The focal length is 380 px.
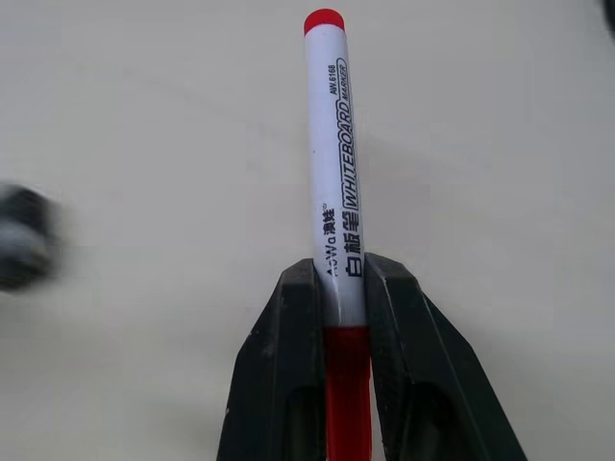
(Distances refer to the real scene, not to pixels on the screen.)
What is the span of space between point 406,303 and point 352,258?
22mm

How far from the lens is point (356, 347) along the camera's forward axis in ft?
0.269

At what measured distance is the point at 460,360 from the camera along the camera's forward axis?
0.206 feet

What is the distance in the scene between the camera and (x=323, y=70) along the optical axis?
0.348 ft

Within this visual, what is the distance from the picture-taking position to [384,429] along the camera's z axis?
0.233ft

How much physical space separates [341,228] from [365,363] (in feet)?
0.104

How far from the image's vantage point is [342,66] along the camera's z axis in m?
0.106

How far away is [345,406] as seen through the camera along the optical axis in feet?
0.266

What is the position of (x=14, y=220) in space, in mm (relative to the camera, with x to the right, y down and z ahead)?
(-109, -4, 142)

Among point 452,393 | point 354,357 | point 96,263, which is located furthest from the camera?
point 96,263

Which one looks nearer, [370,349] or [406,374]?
[406,374]

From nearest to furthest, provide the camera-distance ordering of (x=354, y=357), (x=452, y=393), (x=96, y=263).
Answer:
(x=452, y=393) → (x=354, y=357) → (x=96, y=263)

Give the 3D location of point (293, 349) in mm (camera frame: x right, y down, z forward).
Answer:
(-1, 20, 63)

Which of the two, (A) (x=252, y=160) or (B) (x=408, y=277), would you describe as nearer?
(B) (x=408, y=277)

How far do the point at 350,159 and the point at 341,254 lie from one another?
0.027 meters

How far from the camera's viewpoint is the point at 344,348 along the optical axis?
0.267 feet

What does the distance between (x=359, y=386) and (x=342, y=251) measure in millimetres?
30

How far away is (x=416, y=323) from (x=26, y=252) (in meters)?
0.145

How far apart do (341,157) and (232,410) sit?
66 mm

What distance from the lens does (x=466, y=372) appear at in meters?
0.061

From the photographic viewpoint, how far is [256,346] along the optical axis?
0.216 ft

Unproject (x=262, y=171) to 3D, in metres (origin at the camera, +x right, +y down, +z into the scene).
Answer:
(-0.017, -0.026, 0.168)

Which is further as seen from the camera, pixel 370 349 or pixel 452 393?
pixel 370 349
